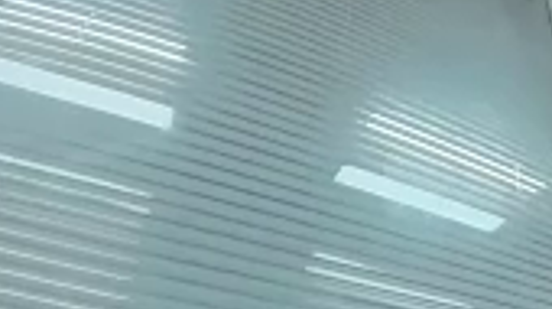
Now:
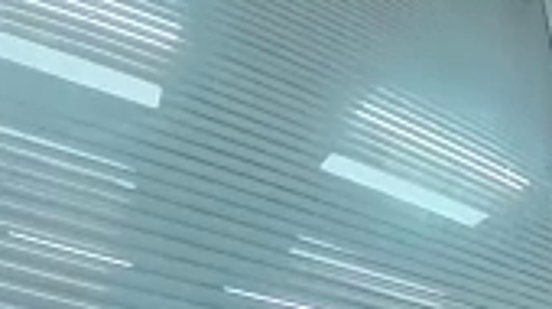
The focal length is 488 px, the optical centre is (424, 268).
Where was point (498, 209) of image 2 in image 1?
[513, 214]
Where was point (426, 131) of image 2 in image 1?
[433, 136]
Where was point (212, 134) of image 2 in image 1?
[212, 151]
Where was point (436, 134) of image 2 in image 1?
[443, 139]
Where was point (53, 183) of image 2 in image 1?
[51, 208]
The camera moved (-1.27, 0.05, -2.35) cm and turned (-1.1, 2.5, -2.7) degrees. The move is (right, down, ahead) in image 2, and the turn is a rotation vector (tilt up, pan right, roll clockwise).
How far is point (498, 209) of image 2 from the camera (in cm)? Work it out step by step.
Match in image 1: (513, 214)
Lens distortion: small
Without the rotation = (513, 214) rotated by (1.1, -2.5, 2.7) degrees = (494, 209)
Shift in x = 494 - 498 = -4 px, too small to triangulate
Estimated depth ~ 81.2 cm
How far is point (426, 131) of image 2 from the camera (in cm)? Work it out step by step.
Match in image 1: (433, 136)
Lens distortion: small
Without the rotation = (433, 136) rotated by (1.1, -2.5, 2.7) degrees = (418, 126)
Shift in x = 418 - 426 = -8 px, too small to triangulate
Estimated depth ~ 77.6 cm
